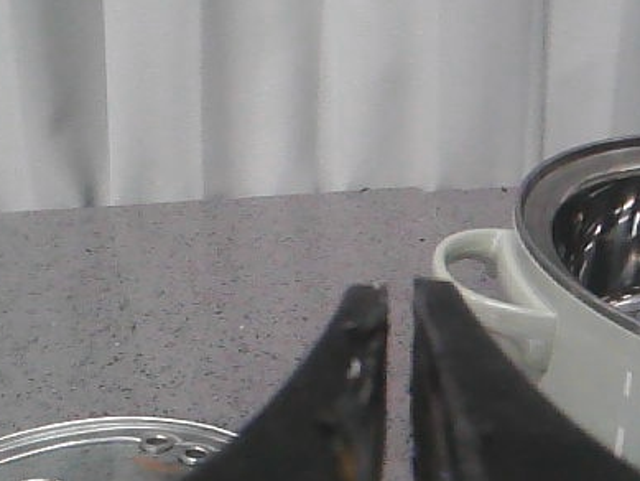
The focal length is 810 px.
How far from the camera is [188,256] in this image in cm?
62.3

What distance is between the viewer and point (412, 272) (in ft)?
1.94

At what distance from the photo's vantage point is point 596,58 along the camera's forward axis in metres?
0.68

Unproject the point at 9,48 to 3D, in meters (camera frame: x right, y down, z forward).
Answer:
(-0.239, -0.149, 0.643)

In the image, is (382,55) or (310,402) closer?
(310,402)

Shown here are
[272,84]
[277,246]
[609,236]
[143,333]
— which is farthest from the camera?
[272,84]

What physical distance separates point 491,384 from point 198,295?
1.637 ft

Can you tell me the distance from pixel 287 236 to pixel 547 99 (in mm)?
263

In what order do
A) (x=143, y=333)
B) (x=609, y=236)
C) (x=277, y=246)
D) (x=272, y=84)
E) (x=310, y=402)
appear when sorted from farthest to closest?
(x=272, y=84) > (x=277, y=246) > (x=143, y=333) > (x=609, y=236) > (x=310, y=402)

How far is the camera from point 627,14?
65.9cm

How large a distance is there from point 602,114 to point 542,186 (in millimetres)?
347

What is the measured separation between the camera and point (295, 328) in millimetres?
531

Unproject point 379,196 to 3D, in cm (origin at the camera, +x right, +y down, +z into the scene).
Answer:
(5.1, -3.8, 70.7)

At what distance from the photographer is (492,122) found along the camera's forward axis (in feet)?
2.27

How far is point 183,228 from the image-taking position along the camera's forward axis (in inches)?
26.19

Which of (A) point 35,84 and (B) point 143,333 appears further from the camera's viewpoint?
(A) point 35,84

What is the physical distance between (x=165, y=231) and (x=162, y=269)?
0.06 metres

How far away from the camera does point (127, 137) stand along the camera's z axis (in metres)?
0.69

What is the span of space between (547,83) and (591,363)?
456 millimetres

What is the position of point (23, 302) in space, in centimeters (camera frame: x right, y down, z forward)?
(-19.5, 3.9, 57.2)

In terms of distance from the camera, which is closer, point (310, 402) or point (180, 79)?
point (310, 402)

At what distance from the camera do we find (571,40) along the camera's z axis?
0.67 metres

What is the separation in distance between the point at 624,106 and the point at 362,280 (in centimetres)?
30.6
